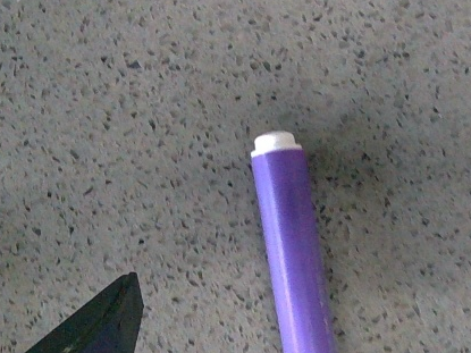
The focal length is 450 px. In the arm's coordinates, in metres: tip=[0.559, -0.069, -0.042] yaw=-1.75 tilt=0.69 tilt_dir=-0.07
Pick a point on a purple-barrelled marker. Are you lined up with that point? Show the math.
Purple-barrelled marker: pixel (278, 157)
Spot straight below the gripper: (312, 283)
Offset right in the picture ≈ -0.010 m
Offset up in the picture ≈ 0.036 m
Picture right, in the arm's axes = (cos(yaw), sin(yaw)) = (cos(-1.75), sin(-1.75)) = (-0.178, -0.984)
Picture up, in the arm's axes = (-sin(yaw), cos(yaw)) = (0.984, -0.178)
Move = offset right × picture right + offset up × picture up = -0.010 × (-0.178, -0.984) + 0.036 × (0.984, -0.178) = (0.037, 0.003) m
Target = tip + move = (0.559, -0.069) + (0.037, 0.003) = (0.596, -0.066) m
Length of the move = √(0.037² + 0.003²) = 0.037 m
Lined up (within 0.02 m)? 0.037 ≥ 0.02, so no
